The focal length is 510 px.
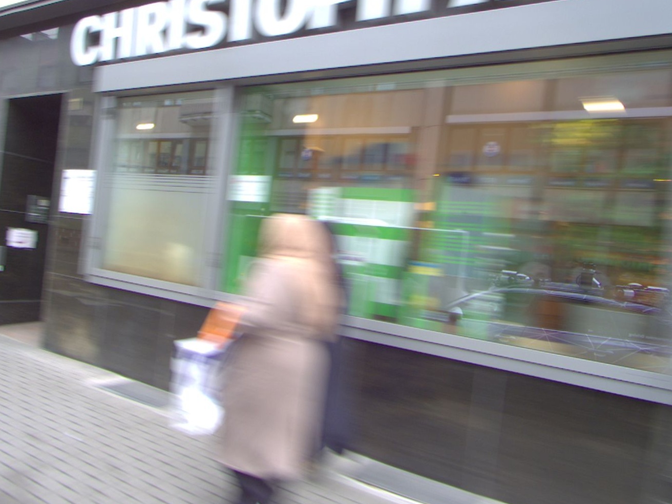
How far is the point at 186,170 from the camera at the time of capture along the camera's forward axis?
6.52m

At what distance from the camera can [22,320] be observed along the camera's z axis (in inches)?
260

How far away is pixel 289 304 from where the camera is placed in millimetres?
2343

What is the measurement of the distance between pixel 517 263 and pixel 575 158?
0.75 meters

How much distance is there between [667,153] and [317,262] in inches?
84.8

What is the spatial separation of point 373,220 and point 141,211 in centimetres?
229

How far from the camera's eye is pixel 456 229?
3.86m

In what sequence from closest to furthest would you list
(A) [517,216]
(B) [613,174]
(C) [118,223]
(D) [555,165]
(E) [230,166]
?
(B) [613,174], (D) [555,165], (A) [517,216], (E) [230,166], (C) [118,223]

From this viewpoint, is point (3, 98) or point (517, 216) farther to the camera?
point (3, 98)

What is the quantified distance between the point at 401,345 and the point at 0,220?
557 cm

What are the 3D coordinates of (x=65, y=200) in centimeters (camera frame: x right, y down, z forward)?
(-297, -54, 544)

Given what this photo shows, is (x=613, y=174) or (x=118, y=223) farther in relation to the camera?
(x=118, y=223)

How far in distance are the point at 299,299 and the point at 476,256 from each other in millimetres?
1820

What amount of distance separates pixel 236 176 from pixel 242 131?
38cm

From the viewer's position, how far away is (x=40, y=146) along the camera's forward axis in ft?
21.7

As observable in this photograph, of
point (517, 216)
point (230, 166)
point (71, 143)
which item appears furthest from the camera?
point (71, 143)

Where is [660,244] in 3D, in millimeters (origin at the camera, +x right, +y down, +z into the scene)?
(2007, -45, 3223)

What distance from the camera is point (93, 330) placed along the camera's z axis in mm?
5125

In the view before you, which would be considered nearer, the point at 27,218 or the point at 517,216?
the point at 517,216

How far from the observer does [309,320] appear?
2.46 metres

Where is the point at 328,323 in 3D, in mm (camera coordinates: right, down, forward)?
(-39, 345, 2517)

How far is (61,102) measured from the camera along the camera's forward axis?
18.5ft

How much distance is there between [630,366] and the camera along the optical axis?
5.37m
